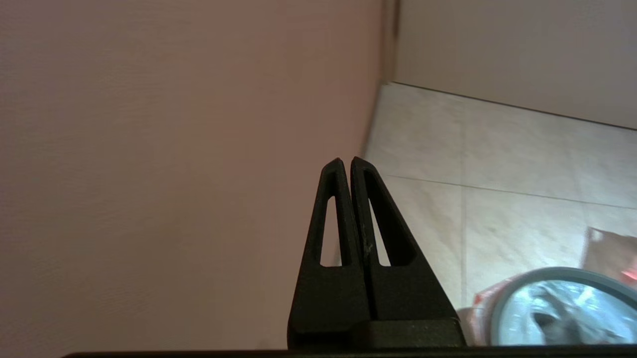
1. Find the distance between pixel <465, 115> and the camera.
Depth: 118.4 cm.
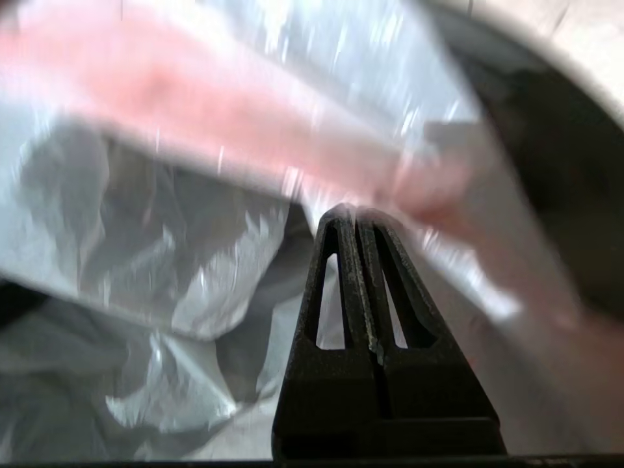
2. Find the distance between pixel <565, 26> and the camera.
Depth: 33.8 cm.
